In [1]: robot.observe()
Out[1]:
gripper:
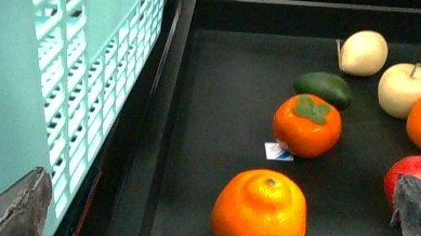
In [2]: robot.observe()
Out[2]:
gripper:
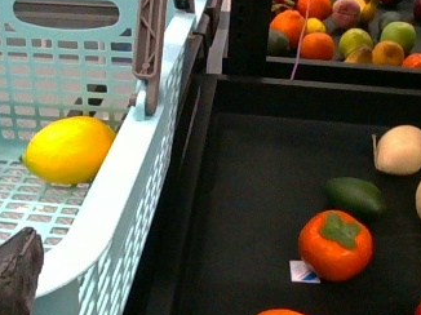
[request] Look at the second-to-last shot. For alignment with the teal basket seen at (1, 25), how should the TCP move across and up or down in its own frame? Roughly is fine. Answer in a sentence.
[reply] It needs 8 centimetres to the left and 1 centimetre up.
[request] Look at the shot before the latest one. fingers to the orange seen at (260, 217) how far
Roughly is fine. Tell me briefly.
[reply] Close to 33 centimetres.
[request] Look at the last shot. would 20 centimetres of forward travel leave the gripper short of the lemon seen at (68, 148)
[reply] yes
